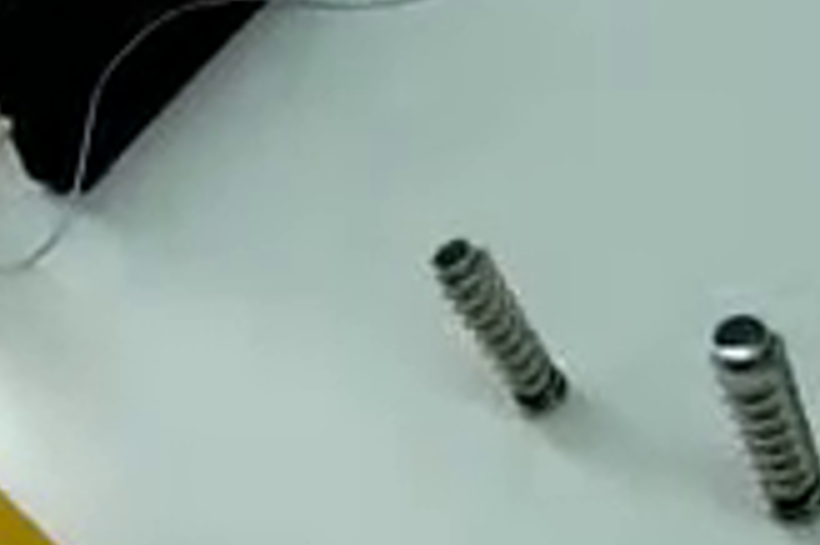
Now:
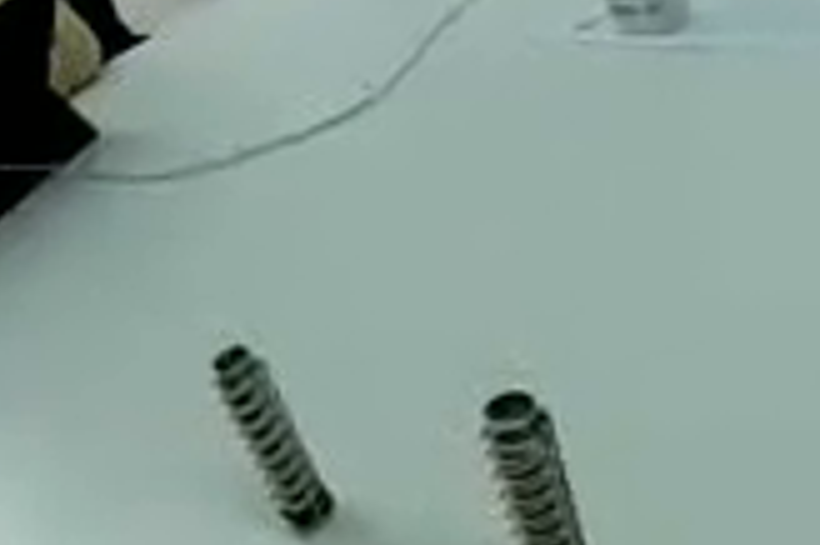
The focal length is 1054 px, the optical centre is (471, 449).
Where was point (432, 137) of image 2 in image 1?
out of view
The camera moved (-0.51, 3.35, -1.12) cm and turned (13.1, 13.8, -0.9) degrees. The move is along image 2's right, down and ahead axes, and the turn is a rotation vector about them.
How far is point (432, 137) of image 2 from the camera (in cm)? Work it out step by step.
In image 1: out of view, so can't triangulate
Depth: about 48.2 cm
